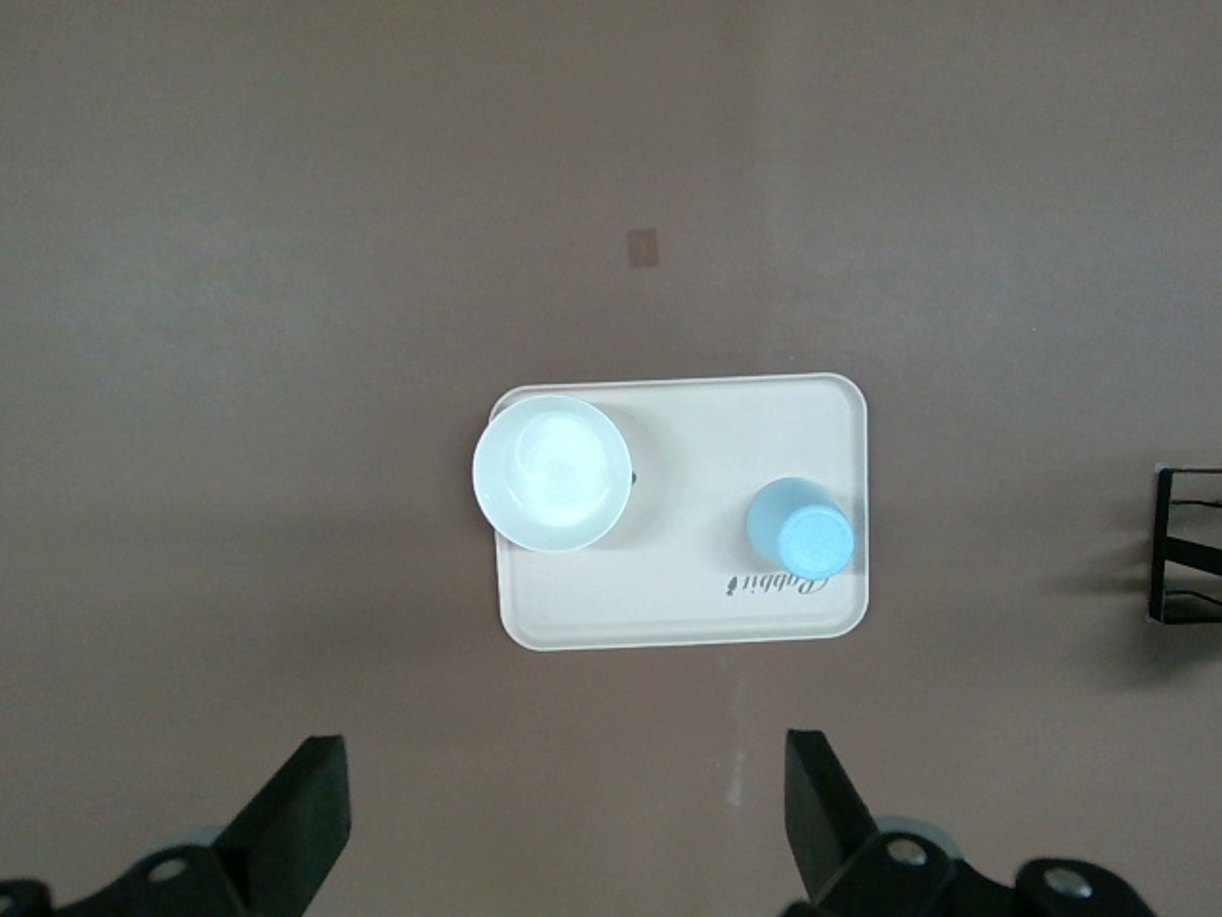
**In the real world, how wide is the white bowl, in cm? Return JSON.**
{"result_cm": 12.2}

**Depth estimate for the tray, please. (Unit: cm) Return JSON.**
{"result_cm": 61.9}

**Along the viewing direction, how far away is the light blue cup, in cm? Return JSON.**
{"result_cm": 52.3}

